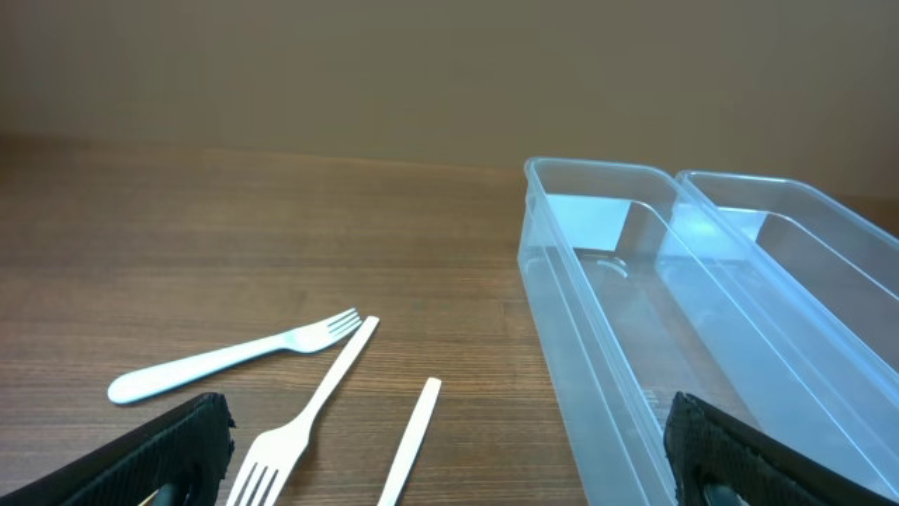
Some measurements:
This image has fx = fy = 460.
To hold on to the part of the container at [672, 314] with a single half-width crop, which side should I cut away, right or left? left
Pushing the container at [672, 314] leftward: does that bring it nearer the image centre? yes
